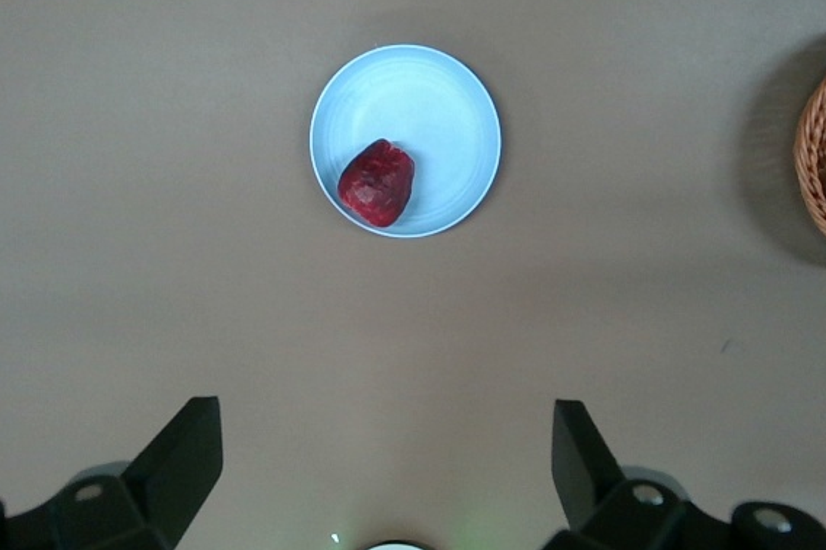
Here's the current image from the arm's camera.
Looking at the picture, what's the actual width of the blue plate located at (412, 96)?
[A] 31.8 cm
[B] 19.9 cm
-> [B] 19.9 cm
From the camera, how far is the blue plate located at (412, 96)?
[A] 59.5 cm
[B] 100.0 cm
-> [A] 59.5 cm
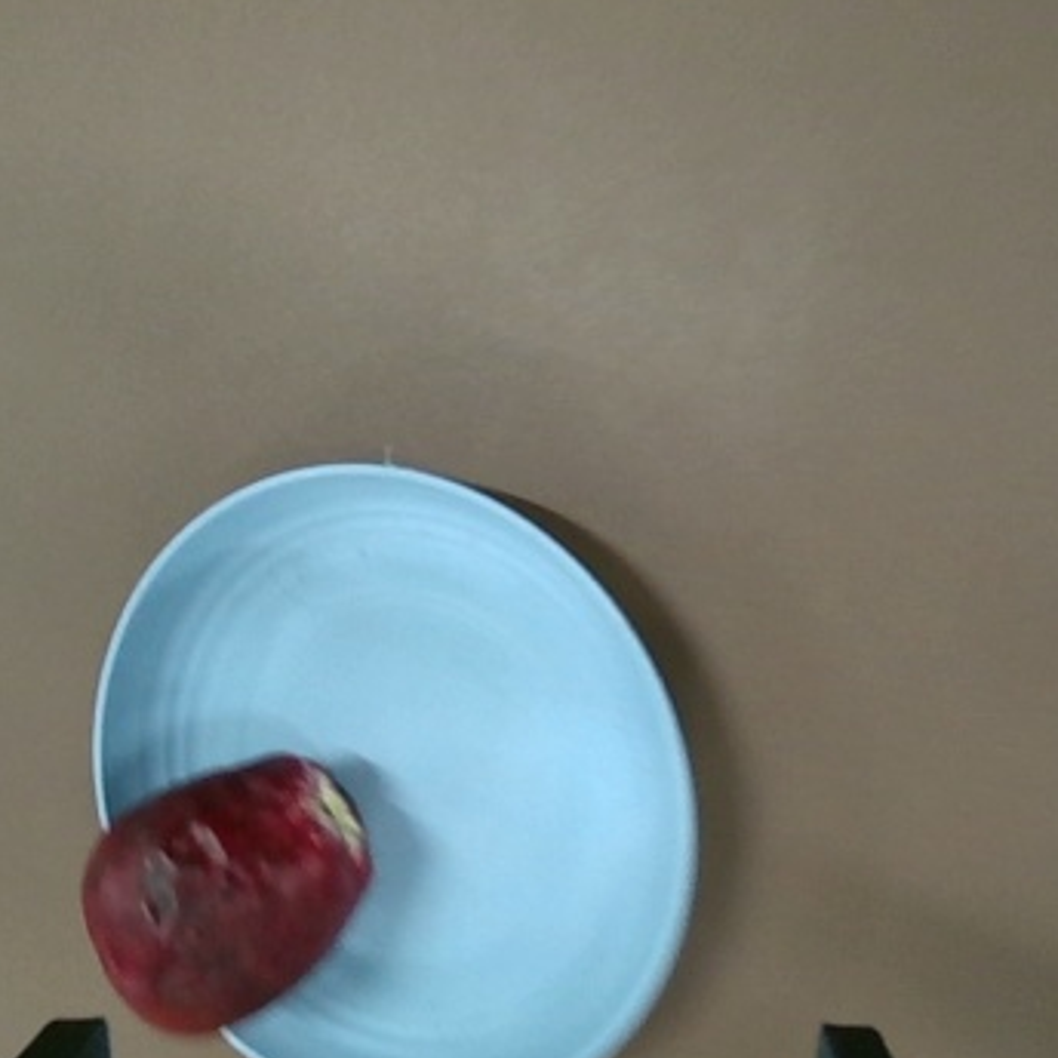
Looking at the picture, what's the actual width of the dark red apple located at (226, 884)?
[A] 13.0 cm
[B] 8.2 cm
-> [B] 8.2 cm
From the camera, how far is the dark red apple located at (226, 884)?
[A] 19.1 cm
[B] 33.2 cm
-> [B] 33.2 cm
